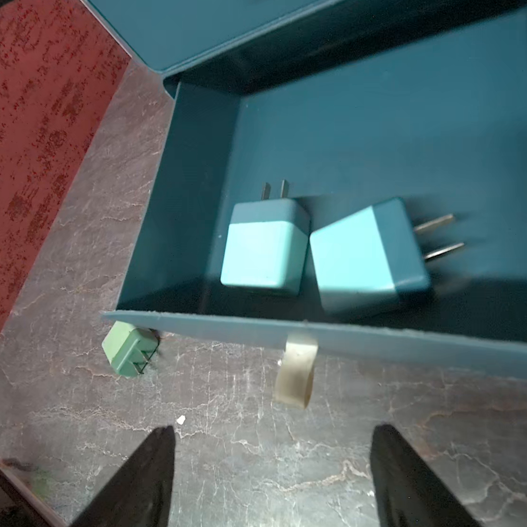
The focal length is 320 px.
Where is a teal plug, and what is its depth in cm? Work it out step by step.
Location: (264, 251)
Edge pixels: (259, 289), (273, 199)
Span in the image = √((273 − 259)² + (289 − 199)²) = 91 px
Actual span ≈ 4.5 cm
Depth = focal length × actual span ÷ span in the image = 320 × 4.5 ÷ 91 = 15.8 cm
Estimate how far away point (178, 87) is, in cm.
19.4
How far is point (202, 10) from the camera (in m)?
0.147
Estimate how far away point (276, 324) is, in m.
0.098
